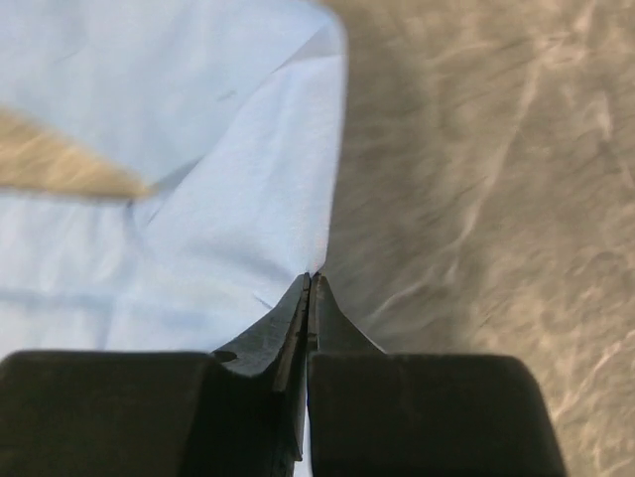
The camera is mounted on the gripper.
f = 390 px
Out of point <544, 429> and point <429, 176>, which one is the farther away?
point <429, 176>
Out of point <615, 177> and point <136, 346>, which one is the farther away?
point <136, 346>
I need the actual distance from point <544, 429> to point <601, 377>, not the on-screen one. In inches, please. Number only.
13.2
